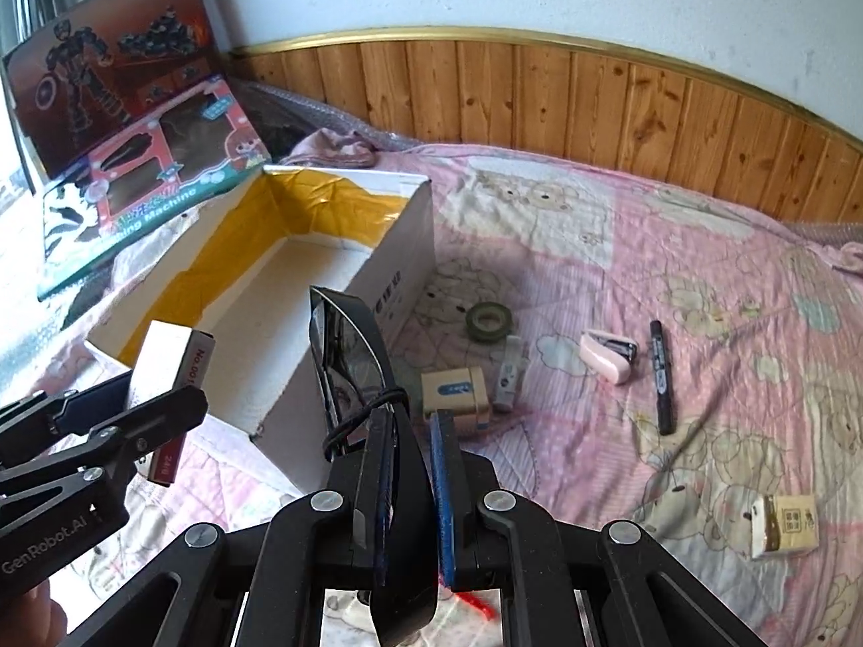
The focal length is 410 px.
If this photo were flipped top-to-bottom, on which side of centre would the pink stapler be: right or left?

Right

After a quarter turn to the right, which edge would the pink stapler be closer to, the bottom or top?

Bottom

